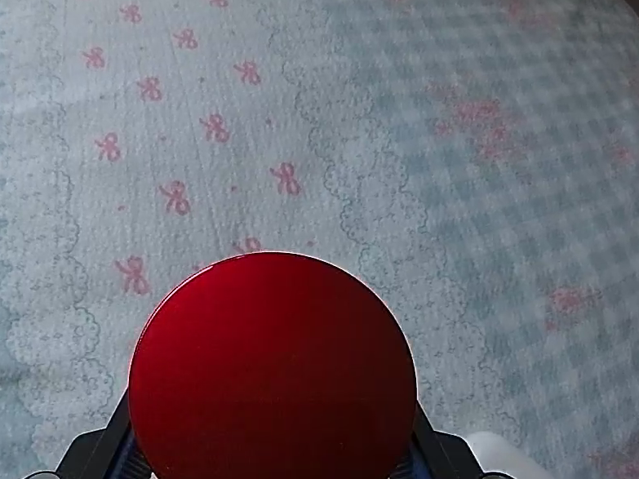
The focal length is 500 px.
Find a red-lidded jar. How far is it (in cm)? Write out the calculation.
Position in the image: (273, 393)
Edge pixels: (149, 467), (395, 319)
Apparent size = sqrt((395 - 149)^2 + (467 - 319)^2) = 287 px
Actual size: about 5.3 cm
Depth = focal length * actual size / apparent size = 500 * 5.3 / 287 = 9.2 cm
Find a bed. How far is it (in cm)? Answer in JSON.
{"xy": [516, 173], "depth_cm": 22.3}
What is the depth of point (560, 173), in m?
0.225
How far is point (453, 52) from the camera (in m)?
0.250
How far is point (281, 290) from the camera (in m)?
0.091
